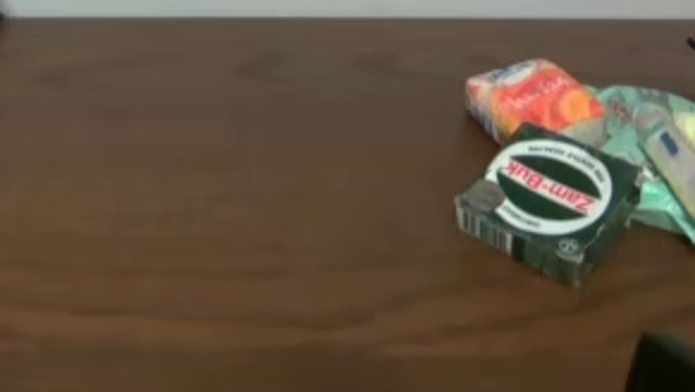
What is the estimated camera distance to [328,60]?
54.9 centimetres

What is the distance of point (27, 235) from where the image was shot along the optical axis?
36.8cm

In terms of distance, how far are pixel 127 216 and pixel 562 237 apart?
207mm

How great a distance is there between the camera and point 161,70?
52.3 centimetres

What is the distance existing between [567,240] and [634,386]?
0.895 feet

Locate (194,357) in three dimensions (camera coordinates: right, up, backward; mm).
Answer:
(-63, -66, -318)

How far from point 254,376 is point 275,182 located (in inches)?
5.31

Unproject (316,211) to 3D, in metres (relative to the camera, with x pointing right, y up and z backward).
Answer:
(-0.017, -0.008, -0.406)

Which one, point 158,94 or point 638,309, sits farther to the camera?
point 158,94

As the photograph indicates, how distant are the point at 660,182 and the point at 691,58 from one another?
0.212 metres

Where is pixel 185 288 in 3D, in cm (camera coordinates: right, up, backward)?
(-7.4, -4.2, -35.0)

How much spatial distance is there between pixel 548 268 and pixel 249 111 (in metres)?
0.204

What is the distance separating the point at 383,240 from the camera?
15.44 inches

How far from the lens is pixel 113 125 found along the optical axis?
0.459 metres

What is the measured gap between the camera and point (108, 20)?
587 millimetres

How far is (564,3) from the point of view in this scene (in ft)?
2.102

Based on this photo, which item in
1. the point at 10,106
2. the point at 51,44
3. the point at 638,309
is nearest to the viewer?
the point at 638,309

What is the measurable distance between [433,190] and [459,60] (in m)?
0.164

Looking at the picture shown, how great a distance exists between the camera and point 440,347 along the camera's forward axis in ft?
1.108

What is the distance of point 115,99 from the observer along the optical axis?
19.06 inches

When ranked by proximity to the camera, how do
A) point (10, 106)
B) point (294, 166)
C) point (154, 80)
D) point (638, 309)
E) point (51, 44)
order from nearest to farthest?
point (638, 309), point (294, 166), point (10, 106), point (154, 80), point (51, 44)

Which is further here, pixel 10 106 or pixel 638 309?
pixel 10 106

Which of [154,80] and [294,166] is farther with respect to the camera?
[154,80]
